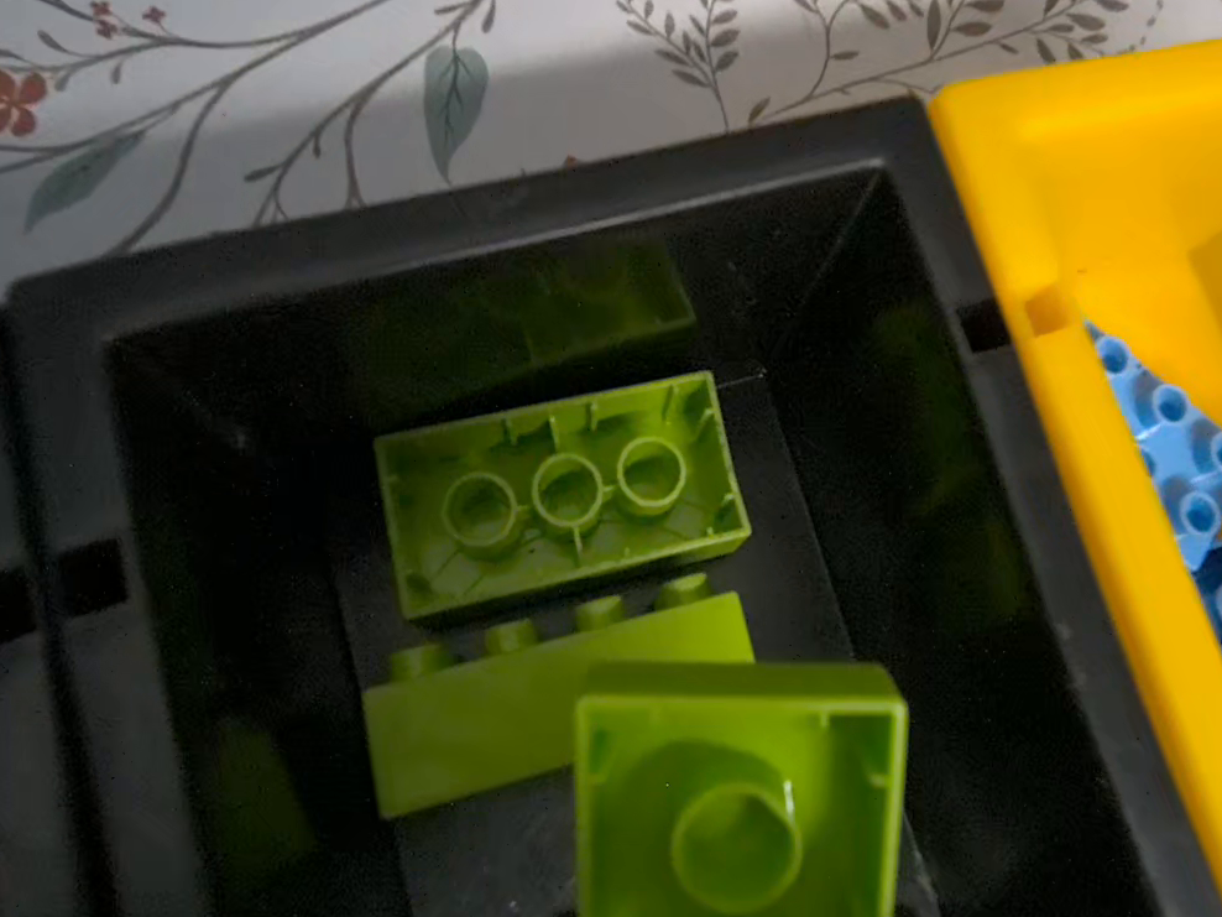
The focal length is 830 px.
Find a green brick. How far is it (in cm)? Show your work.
Location: (590, 488)
Opposite edges: (388, 532), (731, 460)
Size in the image = √((731 − 388)² + (532 − 460)²) = 350 px
True size ≈ 6.3 cm
Depth = focal length × true size ÷ size in the image = 830 × 6.3 ÷ 350 = 14.9 cm
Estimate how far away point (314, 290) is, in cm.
10.1
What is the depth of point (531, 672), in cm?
13.7
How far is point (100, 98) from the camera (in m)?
0.178
